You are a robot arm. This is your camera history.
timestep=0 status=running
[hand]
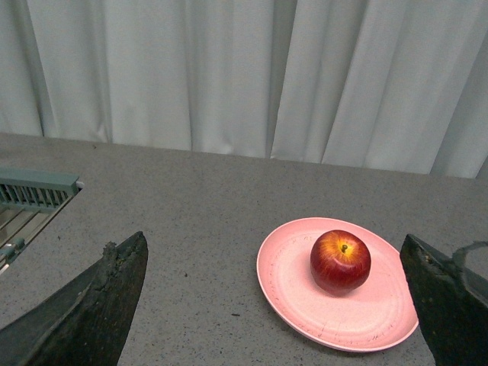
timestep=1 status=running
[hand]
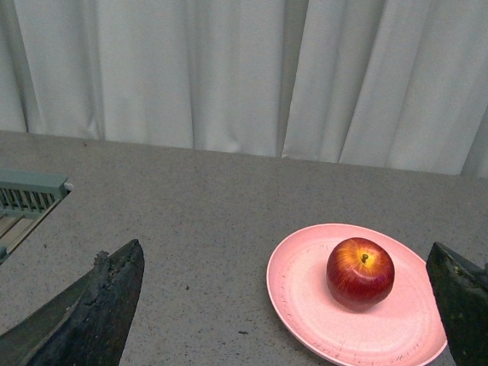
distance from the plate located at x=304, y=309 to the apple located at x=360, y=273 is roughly 8.4 centimetres
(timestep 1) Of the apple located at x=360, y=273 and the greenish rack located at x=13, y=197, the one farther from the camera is the greenish rack.
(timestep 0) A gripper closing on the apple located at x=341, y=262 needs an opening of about 8.0 centimetres.
